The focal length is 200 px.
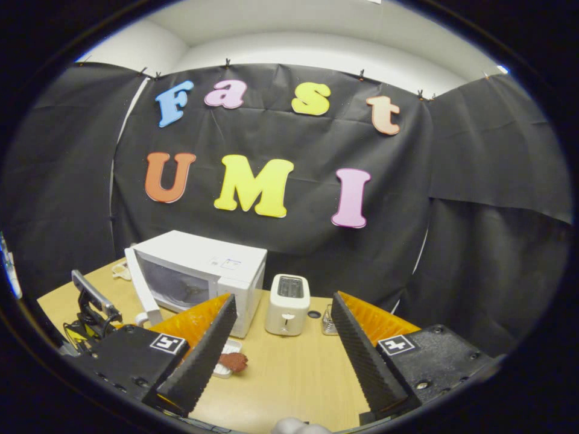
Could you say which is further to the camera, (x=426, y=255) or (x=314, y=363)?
(x=426, y=255)

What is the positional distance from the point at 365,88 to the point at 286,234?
104.1cm

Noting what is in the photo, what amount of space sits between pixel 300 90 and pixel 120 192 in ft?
4.243

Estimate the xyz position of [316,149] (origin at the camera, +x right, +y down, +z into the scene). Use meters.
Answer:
(0.139, -0.382, 0.898)

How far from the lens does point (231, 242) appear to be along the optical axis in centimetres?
94.2

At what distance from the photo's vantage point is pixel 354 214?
2.915 feet

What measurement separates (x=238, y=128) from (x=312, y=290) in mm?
1053

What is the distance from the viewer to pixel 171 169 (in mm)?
893

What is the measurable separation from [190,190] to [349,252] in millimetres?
892

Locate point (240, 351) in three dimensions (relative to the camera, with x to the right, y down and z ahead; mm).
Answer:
(-140, 451, 426)

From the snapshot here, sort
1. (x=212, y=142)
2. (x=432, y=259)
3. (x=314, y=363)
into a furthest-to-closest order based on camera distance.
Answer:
(x=212, y=142) > (x=432, y=259) > (x=314, y=363)

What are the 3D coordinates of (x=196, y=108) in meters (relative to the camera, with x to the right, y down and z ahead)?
(-0.520, -0.718, 0.846)

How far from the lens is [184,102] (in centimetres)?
82.5

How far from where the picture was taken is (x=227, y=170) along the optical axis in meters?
0.916

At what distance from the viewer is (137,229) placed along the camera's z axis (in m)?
0.904

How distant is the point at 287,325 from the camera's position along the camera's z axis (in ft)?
1.709

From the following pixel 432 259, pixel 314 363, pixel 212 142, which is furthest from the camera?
pixel 212 142

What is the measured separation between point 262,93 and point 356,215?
90.2 centimetres

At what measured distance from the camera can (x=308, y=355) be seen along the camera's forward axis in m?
0.443

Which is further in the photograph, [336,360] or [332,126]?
[332,126]

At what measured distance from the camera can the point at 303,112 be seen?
867 millimetres

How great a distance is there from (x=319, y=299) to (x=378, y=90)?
4.407ft

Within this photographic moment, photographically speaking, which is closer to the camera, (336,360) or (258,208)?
(336,360)
